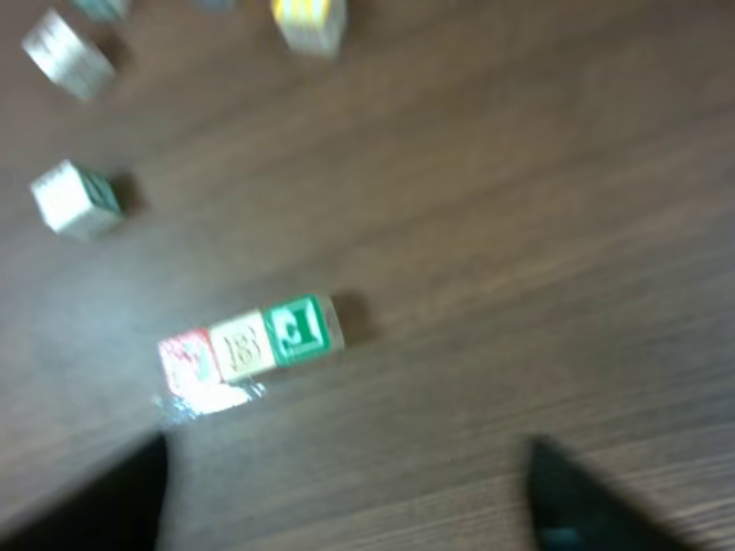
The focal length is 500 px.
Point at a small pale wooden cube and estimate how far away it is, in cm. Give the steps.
Pixel: (71, 190)
Opposite edges: (42, 217), (108, 184)
Size in pixels = √((108 − 42)² + (217 − 184)²) = 74 px
Real size ≈ 4.1 cm
Depth = focal length × real size / size in pixels = 500 × 4.1 / 74 = 27.7 cm
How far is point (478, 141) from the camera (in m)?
0.26
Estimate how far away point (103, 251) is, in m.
0.31
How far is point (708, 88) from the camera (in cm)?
24.0
